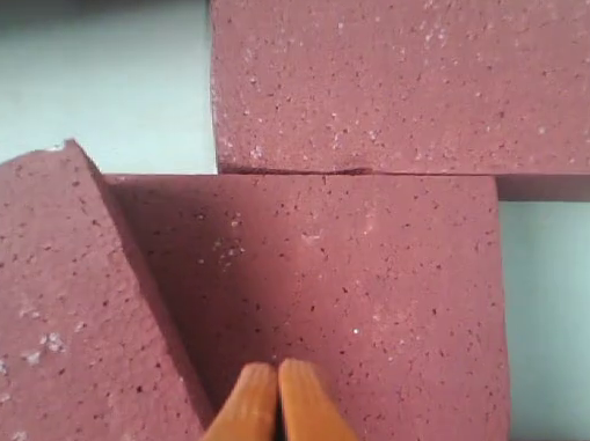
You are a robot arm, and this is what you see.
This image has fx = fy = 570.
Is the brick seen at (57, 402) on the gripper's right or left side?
Left
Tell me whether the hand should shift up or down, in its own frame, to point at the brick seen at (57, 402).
Down
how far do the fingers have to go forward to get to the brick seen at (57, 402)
~5.0 cm
